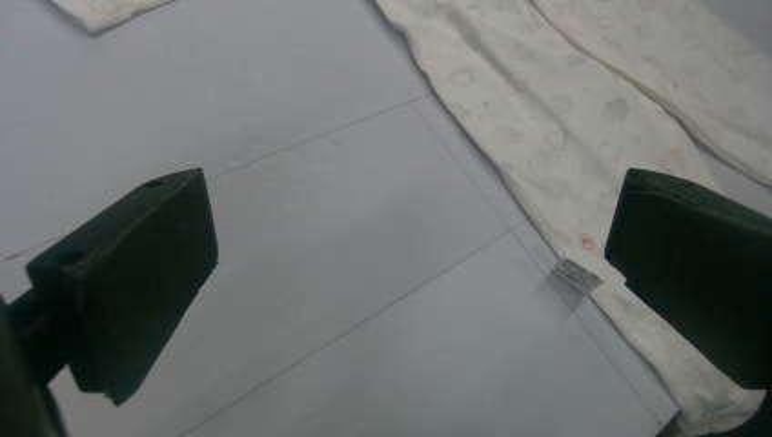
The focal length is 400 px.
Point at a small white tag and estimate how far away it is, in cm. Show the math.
Pixel: (583, 279)
Opposite edges: (560, 263), (593, 287)
Size in pixels = sqrt((593 - 560)^2 + (287 - 263)^2) = 41 px
Physical size ≈ 1.9 cm
Distance = focal length * physical size / size in pixels = 400 * 1.9 / 41 = 18.5 cm
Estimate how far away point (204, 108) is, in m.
0.201
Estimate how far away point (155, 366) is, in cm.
14.7
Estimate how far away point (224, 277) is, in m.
0.166
